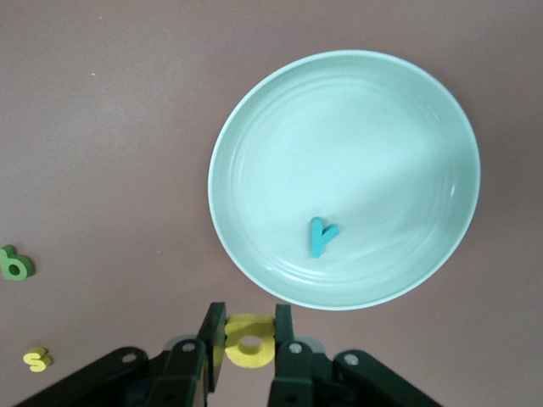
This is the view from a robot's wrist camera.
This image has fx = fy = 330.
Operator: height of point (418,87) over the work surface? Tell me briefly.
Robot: Measured up from the work surface, point (418,87) is at 18mm.
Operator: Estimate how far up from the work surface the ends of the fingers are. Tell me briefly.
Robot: To bring its tips level with the work surface, the hand must descend 123mm.
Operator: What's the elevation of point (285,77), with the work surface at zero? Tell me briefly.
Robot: Measured up from the work surface, point (285,77) is at 20mm.
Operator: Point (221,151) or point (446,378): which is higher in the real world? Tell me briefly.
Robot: The one that's higher is point (221,151).
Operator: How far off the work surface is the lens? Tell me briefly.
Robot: The camera is 259mm above the work surface.
